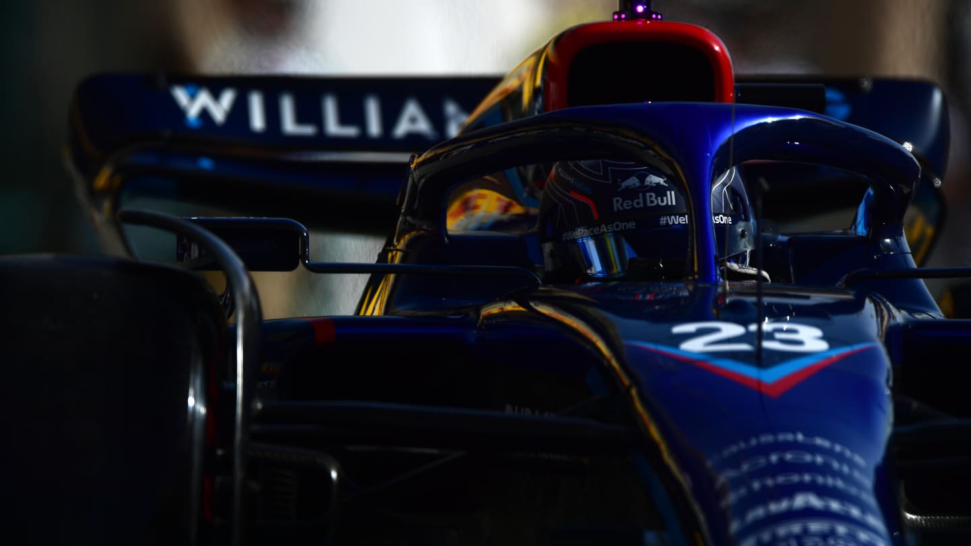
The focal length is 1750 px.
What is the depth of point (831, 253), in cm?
267.6
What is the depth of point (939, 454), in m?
1.681
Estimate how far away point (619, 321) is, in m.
1.796
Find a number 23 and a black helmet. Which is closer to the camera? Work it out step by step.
Number 23: at (733, 330), depth ≈ 174.2 cm
Black helmet: at (631, 222), depth ≈ 230.2 cm
Depths: 174.2 < 230.2
Closer: number 23
